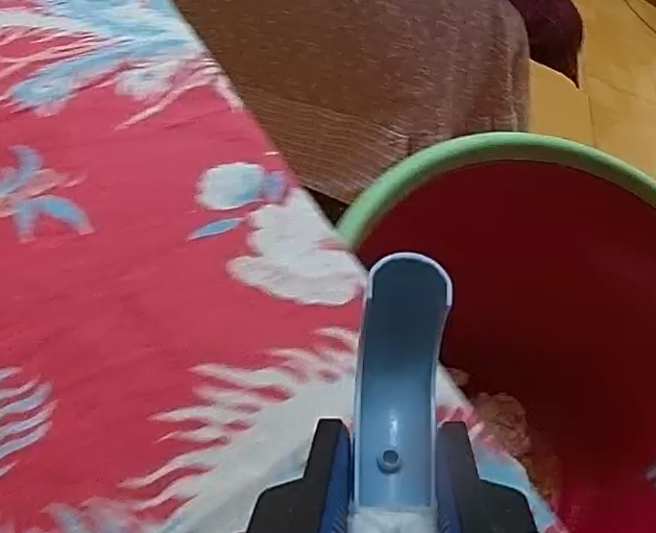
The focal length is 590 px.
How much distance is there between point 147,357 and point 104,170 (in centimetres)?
8.1

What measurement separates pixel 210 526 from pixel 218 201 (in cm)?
11.3

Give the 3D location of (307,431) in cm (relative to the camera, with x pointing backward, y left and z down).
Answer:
(-16.3, 0.6, 4.7)

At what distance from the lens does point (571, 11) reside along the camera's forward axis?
2.016 ft

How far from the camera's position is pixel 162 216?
0.20 meters

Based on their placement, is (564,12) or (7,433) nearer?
(7,433)

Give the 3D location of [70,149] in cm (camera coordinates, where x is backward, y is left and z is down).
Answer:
(-21.5, 10.2, -4.6)

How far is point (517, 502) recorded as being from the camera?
86 millimetres

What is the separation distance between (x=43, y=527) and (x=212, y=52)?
1.981ft

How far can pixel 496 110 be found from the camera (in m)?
0.66

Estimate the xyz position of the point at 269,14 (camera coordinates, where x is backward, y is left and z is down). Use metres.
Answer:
(-0.606, 0.069, -0.275)

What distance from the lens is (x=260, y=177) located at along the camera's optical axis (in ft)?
0.72

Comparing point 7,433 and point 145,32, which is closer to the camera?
point 7,433

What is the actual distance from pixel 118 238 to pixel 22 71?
0.387 ft

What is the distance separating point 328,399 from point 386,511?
2.76 inches

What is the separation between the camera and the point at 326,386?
17.3 centimetres

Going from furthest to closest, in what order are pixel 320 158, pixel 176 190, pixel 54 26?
pixel 320 158, pixel 54 26, pixel 176 190

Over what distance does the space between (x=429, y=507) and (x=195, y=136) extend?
0.572 feet

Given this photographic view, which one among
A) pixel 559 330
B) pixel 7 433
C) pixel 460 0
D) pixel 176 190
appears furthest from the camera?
pixel 460 0

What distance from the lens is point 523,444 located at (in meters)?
0.42

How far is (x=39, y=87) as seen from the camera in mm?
234

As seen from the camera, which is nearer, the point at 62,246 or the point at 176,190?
the point at 62,246

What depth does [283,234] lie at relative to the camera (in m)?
0.20
